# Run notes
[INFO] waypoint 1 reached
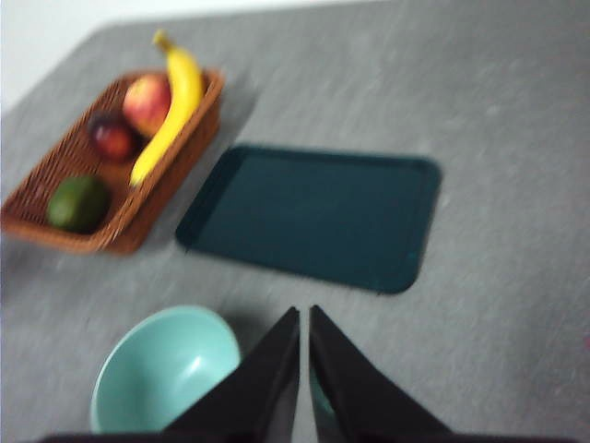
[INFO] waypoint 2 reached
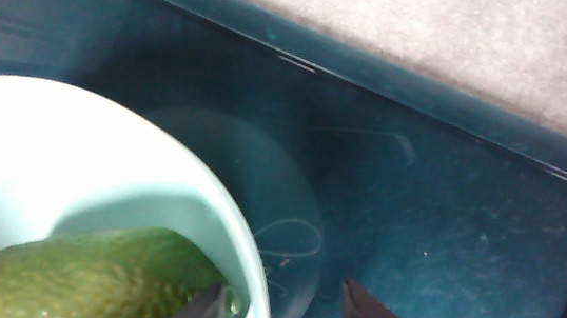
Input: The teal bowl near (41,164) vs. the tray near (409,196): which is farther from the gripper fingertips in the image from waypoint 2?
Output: the teal bowl
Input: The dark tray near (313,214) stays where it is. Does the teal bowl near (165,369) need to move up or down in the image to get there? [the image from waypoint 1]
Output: up
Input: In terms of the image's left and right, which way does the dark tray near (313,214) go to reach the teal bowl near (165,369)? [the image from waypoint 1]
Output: left
